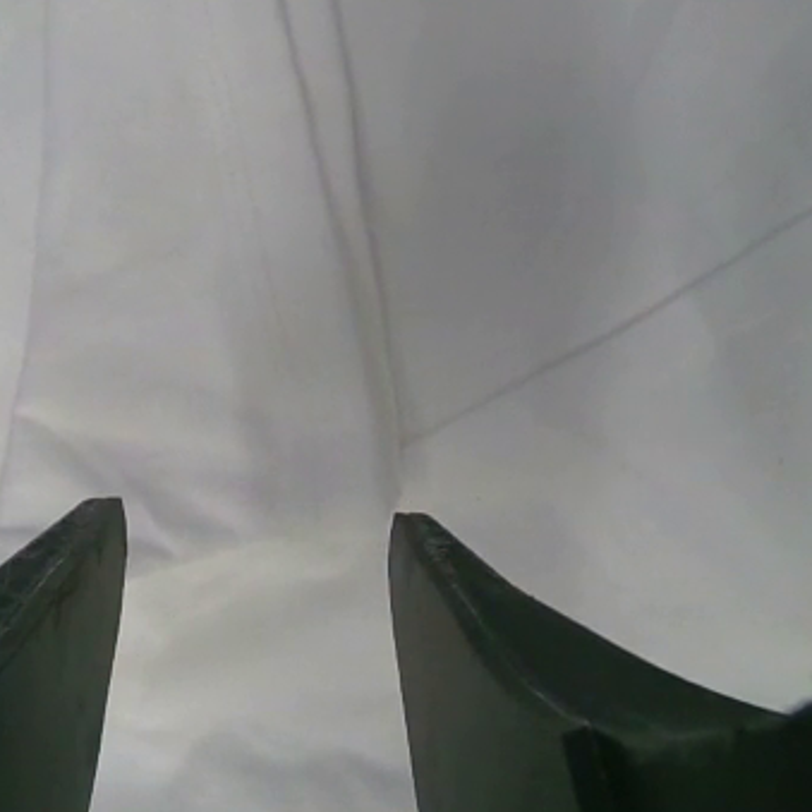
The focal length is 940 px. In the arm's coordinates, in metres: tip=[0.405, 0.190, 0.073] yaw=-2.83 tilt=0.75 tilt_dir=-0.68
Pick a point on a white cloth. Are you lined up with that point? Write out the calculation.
White cloth: pixel (549, 197)
Where the gripper would land if lowered straight down: (370, 451)
Error right in the image: about 0.032 m
Error up in the image: about 0.052 m
Image right, in the arm's axes = (cos(yaw), sin(yaw)) = (cos(-2.83), sin(-2.83)) = (-0.952, -0.307)
Image up, in the arm's axes = (-sin(yaw), cos(yaw)) = (0.307, -0.952)
Move = error right * image right + error up * image up = 0.032 * (-0.952, -0.307) + 0.052 * (0.307, -0.952) = (-0.014, -0.059) m
Target = tip + move = (0.405, 0.190) + (-0.014, -0.059) = (0.391, 0.131) m
Length of the move = sqrt((-0.014)^2 + (-0.059)^2) = 0.061 m
Lined up (within 0.02 m)? 0.061 >= 0.02, so no
